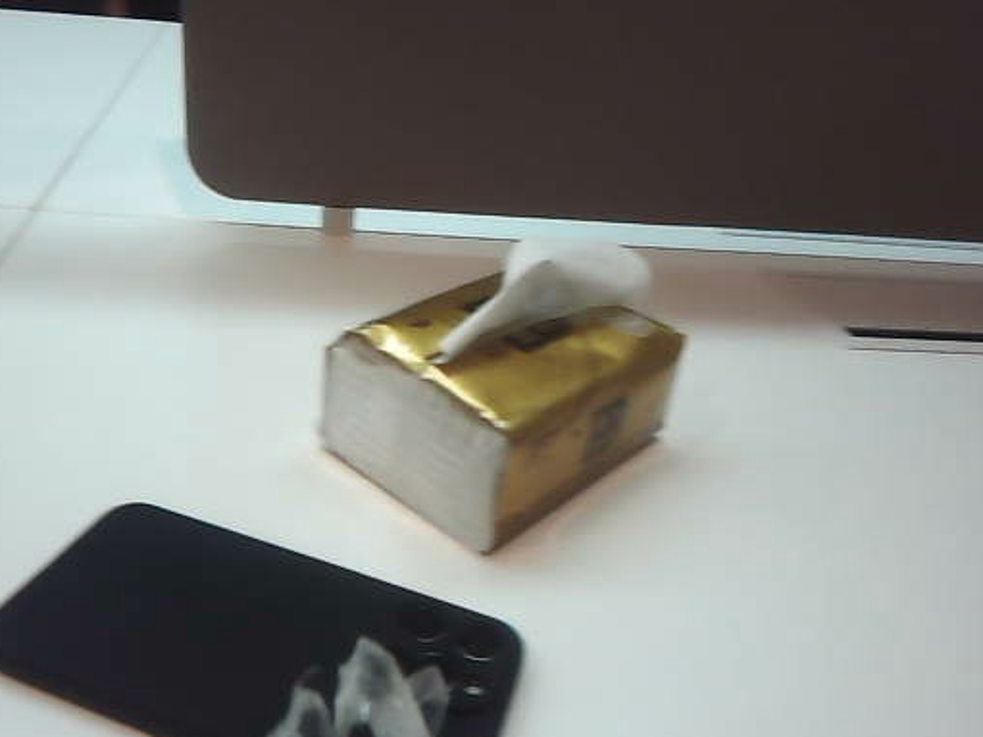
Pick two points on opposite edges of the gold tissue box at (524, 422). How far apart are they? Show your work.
Actual span ≈ 14.4 cm
Endpoints: (326, 371), (633, 450)
Apparent span = √((633 - 326)² + (450 - 371)²) = 317 px
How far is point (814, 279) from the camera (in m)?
0.623
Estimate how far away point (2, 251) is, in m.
0.525
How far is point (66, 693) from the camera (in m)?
0.261
